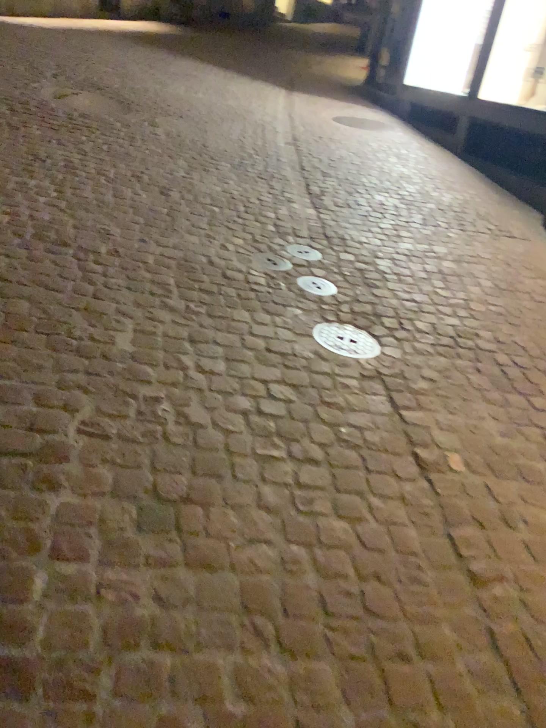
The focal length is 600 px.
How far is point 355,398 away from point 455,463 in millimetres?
426

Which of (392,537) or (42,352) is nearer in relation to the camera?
(392,537)

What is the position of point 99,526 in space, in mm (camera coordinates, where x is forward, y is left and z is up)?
(1483, 425, -418)

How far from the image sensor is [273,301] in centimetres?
277

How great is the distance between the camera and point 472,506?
1.84m

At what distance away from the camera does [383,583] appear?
153 cm

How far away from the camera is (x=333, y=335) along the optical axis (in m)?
2.62

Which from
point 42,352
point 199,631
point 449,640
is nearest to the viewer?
point 199,631

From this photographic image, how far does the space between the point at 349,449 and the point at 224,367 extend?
561mm

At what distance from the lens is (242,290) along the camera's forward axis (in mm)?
2787

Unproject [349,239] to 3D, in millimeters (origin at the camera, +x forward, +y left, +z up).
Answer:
(3730, -482, 726)

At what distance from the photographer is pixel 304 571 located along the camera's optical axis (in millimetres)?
1511

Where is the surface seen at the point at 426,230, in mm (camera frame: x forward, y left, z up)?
(4172, -1070, 871)

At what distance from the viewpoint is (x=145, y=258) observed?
9.17 feet

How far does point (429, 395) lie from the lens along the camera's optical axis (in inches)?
92.6

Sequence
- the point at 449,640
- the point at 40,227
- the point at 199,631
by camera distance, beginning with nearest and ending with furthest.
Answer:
1. the point at 199,631
2. the point at 449,640
3. the point at 40,227

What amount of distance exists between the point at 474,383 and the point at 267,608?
4.83ft

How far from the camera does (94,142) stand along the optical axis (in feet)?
13.5

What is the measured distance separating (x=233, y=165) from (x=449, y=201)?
5.99 feet

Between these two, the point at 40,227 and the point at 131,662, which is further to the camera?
the point at 40,227

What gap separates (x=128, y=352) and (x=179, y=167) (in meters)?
2.33

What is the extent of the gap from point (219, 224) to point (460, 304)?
1.40 meters

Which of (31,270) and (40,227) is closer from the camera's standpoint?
(31,270)
